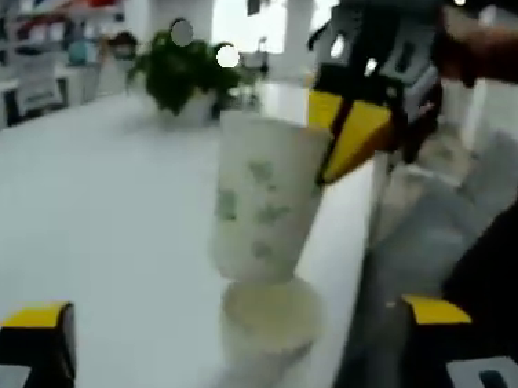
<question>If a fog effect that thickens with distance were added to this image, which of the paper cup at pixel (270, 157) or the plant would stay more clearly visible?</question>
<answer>the paper cup</answer>
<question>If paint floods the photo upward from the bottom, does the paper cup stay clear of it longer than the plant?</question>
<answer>no</answer>
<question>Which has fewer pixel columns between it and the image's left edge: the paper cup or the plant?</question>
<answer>the plant</answer>
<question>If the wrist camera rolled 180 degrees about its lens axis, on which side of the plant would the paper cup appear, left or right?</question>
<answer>left</answer>
